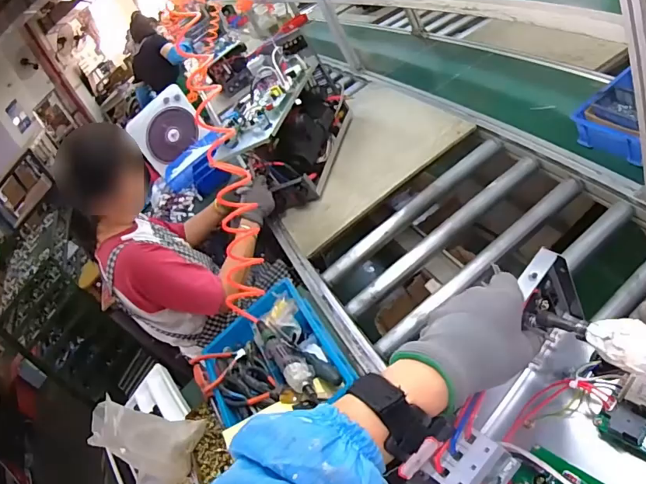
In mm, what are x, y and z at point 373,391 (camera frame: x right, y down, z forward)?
(29, 95, 296)

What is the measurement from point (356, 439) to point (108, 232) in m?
1.131

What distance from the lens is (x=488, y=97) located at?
1404mm

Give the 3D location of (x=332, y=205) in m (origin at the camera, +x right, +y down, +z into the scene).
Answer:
(0.026, -0.107, 1.420)

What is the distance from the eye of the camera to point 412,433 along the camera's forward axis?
28.8 centimetres

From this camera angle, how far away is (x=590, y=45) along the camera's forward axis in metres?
1.324

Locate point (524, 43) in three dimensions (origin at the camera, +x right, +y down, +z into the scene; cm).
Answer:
(70.4, -75.5, 155.8)

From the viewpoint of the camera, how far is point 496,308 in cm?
34.1

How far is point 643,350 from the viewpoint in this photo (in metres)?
0.290

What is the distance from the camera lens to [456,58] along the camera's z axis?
1782 millimetres

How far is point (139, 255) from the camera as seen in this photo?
1155mm

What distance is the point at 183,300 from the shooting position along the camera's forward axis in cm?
125.2

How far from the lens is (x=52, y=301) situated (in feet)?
8.104
